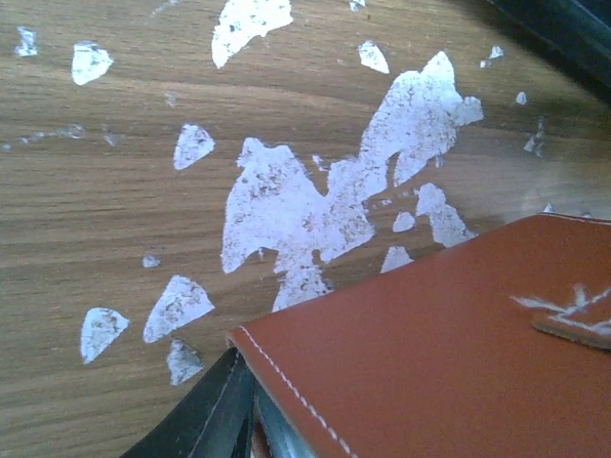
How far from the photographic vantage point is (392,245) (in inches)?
4.64

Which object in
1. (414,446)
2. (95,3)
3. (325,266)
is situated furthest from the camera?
(325,266)

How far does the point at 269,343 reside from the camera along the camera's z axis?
8.3 centimetres

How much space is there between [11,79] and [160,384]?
0.074 meters

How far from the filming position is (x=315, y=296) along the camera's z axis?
4.28 inches

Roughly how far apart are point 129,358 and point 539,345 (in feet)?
0.276

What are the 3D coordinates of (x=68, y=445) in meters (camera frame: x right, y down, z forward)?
(-0.052, 0.048, 0.087)

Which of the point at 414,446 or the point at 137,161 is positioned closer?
the point at 414,446

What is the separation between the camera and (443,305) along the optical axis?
0.287 feet

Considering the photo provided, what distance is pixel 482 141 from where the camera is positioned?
13.0cm

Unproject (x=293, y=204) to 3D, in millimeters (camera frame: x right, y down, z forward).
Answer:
(-3, -6, 105)

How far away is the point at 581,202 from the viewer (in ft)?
0.494

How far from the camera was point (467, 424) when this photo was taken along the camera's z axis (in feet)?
0.184

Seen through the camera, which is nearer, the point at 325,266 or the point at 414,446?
the point at 414,446

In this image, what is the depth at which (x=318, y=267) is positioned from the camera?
0.357 ft

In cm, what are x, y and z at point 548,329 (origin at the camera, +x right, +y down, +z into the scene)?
(4.4, 1.8, 7.3)

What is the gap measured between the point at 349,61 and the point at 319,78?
1.1cm

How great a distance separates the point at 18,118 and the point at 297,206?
0.212ft

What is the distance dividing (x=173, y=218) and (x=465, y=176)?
90 millimetres

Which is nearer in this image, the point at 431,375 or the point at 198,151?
the point at 431,375

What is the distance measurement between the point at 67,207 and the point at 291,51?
66 mm

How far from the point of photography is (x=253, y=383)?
0.086m

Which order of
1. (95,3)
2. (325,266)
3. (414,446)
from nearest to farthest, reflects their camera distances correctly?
(414,446), (95,3), (325,266)
